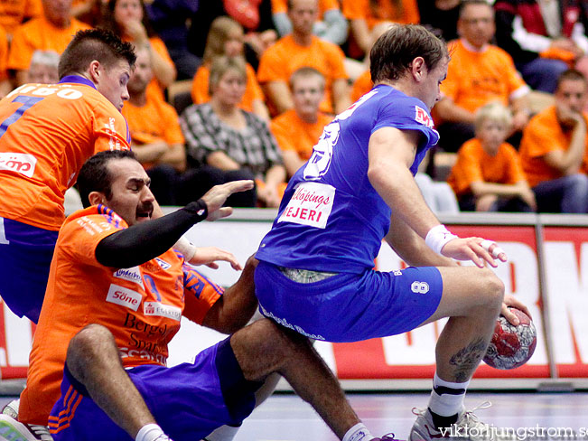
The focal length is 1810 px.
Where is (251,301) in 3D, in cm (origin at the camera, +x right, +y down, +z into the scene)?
(-22, 42, 949)

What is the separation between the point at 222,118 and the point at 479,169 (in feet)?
10.5

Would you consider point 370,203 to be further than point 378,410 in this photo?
No

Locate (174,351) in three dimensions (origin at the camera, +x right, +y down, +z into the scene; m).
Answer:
(-0.98, 1.08, 14.92)

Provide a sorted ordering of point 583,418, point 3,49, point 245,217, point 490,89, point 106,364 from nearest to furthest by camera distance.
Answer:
point 106,364, point 583,418, point 245,217, point 3,49, point 490,89

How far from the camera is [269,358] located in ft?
27.0

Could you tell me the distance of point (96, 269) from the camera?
8.54 metres

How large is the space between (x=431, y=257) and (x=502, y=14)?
15915 millimetres

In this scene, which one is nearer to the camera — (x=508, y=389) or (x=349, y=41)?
(x=508, y=389)

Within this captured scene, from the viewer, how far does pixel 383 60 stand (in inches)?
355

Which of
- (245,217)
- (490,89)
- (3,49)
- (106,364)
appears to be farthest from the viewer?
(490,89)

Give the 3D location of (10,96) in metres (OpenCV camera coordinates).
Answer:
(-1.66, -0.73, 10.61)

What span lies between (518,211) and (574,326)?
285cm

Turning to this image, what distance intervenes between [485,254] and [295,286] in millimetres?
1022

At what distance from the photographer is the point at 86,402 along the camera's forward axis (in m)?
8.11

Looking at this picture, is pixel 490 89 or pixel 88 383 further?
pixel 490 89

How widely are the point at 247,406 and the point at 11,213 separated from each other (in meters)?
1.87

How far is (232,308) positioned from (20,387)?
5.27 metres

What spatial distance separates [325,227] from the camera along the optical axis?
8227 millimetres

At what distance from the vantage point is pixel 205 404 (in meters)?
8.29

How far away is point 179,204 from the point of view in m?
16.8

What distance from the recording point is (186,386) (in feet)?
27.1

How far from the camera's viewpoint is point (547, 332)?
643 inches
